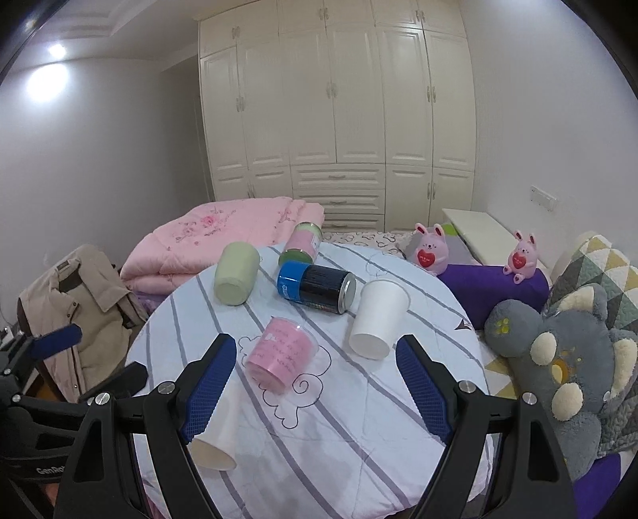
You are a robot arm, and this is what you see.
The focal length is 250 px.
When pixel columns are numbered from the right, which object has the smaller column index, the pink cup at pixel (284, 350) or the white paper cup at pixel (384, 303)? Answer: The white paper cup.
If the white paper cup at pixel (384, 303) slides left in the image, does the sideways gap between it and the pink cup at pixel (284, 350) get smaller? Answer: Yes.
